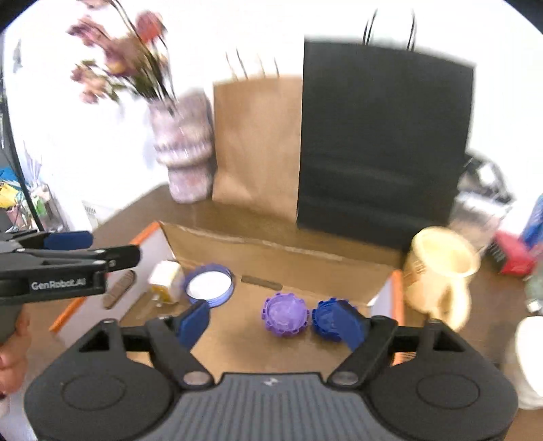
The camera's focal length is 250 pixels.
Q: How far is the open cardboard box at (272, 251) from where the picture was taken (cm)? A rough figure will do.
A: approx. 31 centimeters
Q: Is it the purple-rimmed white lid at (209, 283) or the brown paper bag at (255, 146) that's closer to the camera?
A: the purple-rimmed white lid
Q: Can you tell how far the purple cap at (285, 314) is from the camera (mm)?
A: approx. 279 millimeters
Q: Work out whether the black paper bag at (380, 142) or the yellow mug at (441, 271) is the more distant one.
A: the black paper bag
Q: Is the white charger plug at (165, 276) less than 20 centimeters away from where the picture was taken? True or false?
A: false
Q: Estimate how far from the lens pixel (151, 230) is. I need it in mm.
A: approx. 339 millimeters
